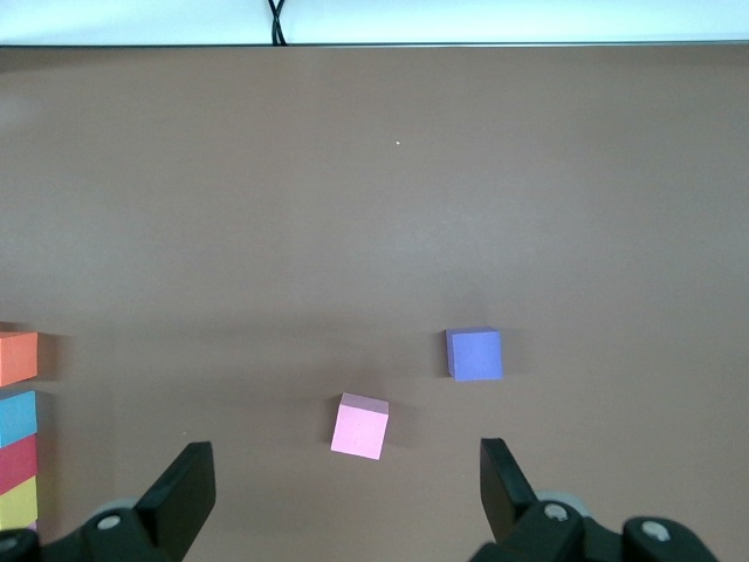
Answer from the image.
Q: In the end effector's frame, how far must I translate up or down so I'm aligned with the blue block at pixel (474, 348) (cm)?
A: down 6.8
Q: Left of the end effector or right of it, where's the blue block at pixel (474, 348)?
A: right
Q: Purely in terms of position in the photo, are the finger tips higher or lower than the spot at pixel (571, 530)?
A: higher
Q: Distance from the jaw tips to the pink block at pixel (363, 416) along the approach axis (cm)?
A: 39.3
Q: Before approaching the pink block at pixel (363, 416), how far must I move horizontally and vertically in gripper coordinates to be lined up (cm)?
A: left 0.3, then down 15.5
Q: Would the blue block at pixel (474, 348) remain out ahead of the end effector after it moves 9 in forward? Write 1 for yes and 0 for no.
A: 1
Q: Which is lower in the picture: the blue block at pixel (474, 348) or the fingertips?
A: the fingertips
